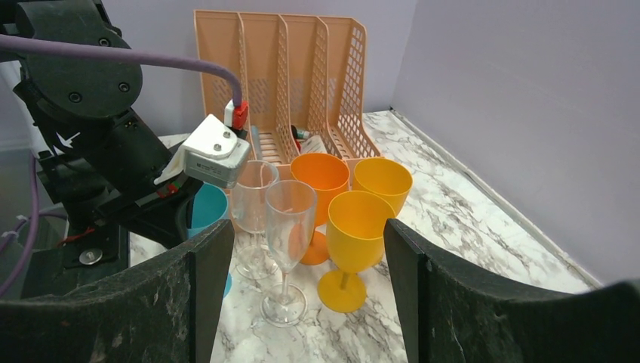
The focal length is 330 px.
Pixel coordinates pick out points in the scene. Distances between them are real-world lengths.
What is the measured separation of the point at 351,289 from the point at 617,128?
1.625 ft

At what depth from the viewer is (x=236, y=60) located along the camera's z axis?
0.680 metres

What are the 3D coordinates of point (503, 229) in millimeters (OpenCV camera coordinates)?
(362, 91, 650)

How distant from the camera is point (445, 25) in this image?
2.599ft

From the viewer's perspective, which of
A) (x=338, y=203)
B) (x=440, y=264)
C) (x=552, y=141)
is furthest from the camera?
(x=552, y=141)

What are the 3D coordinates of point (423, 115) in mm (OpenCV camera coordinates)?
(289, -193, 926)

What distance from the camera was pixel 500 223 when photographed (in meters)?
0.662

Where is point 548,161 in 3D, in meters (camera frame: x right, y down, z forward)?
(0.439, -0.043, 0.629)

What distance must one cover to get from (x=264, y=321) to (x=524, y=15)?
0.708 meters

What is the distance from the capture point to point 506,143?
2.314 feet

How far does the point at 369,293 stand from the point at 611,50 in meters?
0.534

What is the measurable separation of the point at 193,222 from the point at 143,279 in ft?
1.174

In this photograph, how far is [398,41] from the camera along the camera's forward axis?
0.918m

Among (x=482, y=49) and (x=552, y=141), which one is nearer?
(x=552, y=141)

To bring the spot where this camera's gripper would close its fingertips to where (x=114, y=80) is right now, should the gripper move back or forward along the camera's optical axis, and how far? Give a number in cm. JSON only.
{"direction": "forward", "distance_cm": 5.4}

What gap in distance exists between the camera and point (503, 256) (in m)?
0.592

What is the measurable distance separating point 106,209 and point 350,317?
340 mm

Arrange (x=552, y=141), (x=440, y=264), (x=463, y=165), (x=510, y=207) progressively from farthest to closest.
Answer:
1. (x=463, y=165)
2. (x=510, y=207)
3. (x=552, y=141)
4. (x=440, y=264)

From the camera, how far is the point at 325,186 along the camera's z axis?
0.499 m

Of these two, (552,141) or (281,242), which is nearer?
(281,242)

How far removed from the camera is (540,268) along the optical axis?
58.2cm

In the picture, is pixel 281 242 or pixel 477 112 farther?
pixel 477 112

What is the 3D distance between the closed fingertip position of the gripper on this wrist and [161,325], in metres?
0.078

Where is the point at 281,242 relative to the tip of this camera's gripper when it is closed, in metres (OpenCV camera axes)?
(-0.036, 0.042, 0.193)

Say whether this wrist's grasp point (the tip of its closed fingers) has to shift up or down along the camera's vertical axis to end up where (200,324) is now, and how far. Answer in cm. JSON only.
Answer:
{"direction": "down", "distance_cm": 2.7}

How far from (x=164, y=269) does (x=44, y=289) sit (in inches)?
20.00

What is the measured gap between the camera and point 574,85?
560mm
